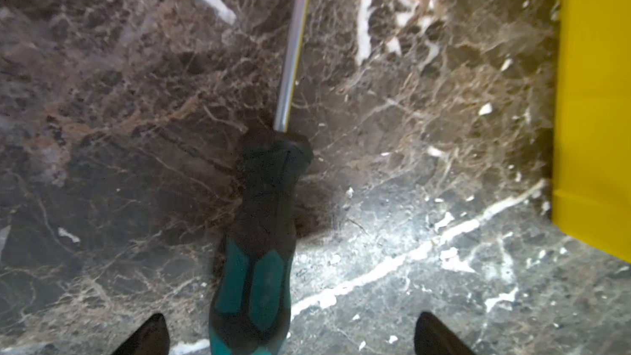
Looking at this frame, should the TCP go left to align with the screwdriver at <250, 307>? Yes
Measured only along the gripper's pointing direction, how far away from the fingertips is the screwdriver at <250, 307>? ~0.006m
